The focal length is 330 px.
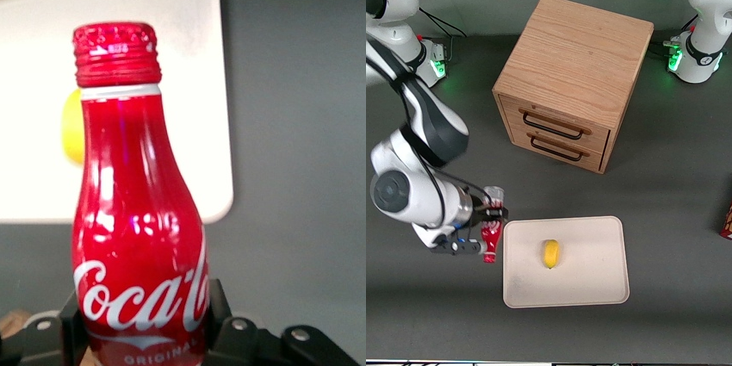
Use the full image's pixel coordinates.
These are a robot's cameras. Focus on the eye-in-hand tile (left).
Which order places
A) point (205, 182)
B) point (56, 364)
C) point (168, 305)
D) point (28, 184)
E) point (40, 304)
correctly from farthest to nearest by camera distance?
1. point (40, 304)
2. point (28, 184)
3. point (205, 182)
4. point (168, 305)
5. point (56, 364)

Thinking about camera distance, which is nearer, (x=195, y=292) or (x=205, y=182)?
(x=195, y=292)

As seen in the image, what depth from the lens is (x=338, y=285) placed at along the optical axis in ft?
1.206

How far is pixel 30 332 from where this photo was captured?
0.331 feet

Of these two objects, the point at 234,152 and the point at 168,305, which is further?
the point at 234,152

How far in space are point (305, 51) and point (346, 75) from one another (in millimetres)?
45

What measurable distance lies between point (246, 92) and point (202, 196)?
4.73 inches

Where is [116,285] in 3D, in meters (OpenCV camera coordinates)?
(-0.020, 0.031, 0.099)

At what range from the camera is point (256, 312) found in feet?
1.298

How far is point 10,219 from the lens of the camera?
434 mm

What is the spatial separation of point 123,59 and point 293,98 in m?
0.273

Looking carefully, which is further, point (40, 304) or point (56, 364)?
point (40, 304)

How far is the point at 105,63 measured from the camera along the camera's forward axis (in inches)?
3.63

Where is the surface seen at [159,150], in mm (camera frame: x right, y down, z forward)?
(-7, -10, 101)

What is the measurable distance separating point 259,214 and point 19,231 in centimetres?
31.4

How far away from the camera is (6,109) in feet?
1.295

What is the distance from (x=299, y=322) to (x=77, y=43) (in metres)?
0.393

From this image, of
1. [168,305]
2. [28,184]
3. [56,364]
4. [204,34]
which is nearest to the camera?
[56,364]

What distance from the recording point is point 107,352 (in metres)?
0.110

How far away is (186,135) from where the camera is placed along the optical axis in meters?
0.359

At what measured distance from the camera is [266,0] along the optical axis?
1.030ft

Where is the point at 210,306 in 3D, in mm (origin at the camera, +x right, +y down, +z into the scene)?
(10, 45, 123)

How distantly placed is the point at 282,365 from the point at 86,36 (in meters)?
0.109
